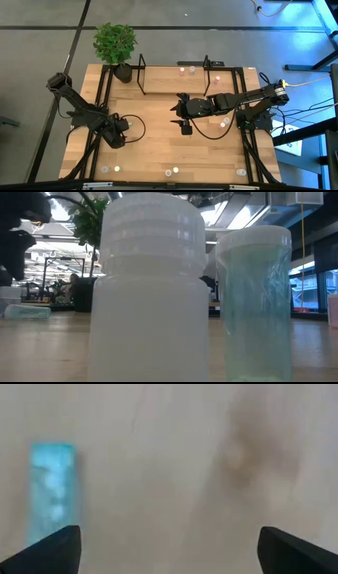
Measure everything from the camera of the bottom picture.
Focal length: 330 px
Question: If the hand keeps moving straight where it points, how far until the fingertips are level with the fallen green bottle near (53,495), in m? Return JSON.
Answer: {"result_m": 0.072}

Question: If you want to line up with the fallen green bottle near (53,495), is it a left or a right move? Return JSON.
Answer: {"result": "left"}

